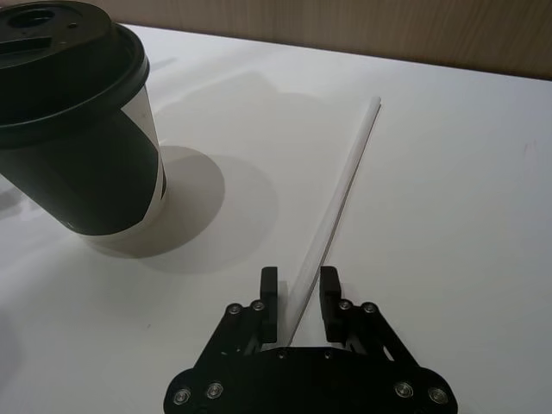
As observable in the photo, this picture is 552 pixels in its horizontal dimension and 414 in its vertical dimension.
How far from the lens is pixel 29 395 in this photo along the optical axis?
15.4cm

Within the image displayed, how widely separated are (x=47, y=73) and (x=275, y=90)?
20.0 centimetres

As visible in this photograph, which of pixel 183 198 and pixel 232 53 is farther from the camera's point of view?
pixel 232 53

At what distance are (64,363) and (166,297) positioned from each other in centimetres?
5.4

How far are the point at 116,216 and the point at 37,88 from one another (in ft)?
0.242

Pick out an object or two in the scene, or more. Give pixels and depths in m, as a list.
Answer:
- cup (78,137): 0.132 m
- straw (346,181): 0.231 m

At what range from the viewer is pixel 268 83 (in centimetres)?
30.4

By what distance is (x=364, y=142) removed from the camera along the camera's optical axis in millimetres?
254

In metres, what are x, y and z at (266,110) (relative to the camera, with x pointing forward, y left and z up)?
(0.280, 0.009, 0.080)

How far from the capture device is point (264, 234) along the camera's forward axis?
20.6 centimetres

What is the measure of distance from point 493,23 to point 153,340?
1.133 ft

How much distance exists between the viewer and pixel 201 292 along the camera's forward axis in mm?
182

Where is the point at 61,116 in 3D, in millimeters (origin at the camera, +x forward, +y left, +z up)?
(124, 80, 33)

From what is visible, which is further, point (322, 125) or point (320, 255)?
point (322, 125)

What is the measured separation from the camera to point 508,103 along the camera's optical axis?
0.282 m

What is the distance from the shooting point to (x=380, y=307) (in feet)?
0.578

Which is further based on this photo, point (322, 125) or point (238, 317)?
point (322, 125)

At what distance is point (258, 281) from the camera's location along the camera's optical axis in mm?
186
